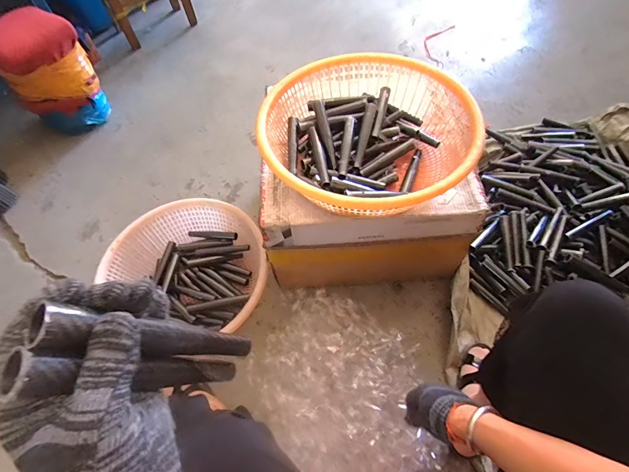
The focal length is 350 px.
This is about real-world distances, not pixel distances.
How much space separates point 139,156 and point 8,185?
1.371 ft

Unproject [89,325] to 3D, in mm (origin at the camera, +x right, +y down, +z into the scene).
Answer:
(-126, 50, 195)

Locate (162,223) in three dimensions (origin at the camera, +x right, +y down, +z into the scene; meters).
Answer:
(-0.411, -0.034, 0.937)

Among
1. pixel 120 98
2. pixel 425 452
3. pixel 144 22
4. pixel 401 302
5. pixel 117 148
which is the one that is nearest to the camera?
pixel 425 452

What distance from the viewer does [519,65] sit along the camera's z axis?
4.244ft

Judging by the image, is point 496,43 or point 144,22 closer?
point 496,43

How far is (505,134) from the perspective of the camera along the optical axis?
3.680ft

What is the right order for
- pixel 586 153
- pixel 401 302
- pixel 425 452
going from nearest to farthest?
pixel 425 452 → pixel 401 302 → pixel 586 153

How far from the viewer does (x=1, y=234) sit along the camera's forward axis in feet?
3.404

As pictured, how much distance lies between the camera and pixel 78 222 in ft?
3.387

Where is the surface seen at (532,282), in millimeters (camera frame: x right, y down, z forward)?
(538, 115, 854)

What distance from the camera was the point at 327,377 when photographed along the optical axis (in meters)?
0.734

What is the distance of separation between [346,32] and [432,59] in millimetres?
415

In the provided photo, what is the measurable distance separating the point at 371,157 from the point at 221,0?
1.487 m

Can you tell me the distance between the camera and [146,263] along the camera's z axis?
939mm

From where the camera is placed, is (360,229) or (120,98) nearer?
(360,229)

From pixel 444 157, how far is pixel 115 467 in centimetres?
71.1

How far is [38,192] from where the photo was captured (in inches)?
43.36

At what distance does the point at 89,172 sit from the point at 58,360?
1.140m

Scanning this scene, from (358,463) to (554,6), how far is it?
6.160 ft

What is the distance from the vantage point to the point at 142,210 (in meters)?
1.065

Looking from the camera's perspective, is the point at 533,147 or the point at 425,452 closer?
the point at 425,452

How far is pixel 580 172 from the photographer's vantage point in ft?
3.169
